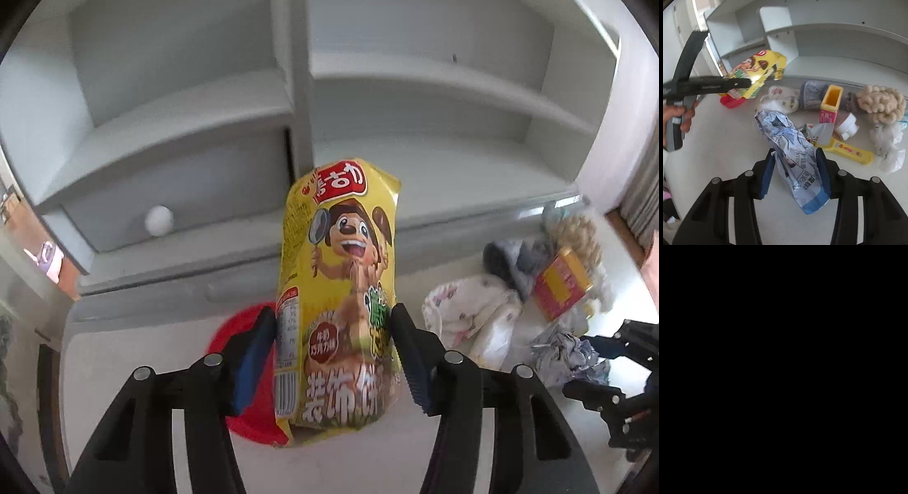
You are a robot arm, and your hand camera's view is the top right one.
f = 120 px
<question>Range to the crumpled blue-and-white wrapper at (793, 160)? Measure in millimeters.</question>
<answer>102</answer>
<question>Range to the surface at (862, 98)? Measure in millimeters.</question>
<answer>113</answer>
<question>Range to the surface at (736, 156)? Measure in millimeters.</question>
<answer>160</answer>
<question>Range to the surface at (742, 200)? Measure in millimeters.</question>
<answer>53</answer>
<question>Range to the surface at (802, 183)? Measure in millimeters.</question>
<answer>90</answer>
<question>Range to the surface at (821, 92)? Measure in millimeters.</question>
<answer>165</answer>
